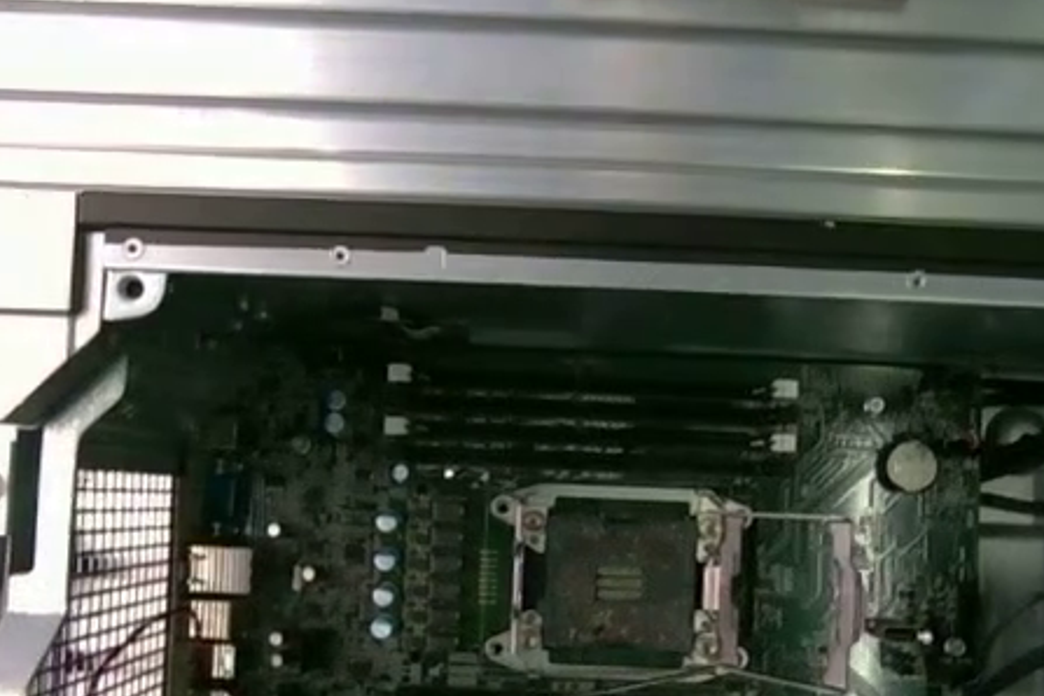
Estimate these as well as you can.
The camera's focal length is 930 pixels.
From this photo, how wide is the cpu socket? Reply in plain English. I'd estimate 86 mm.
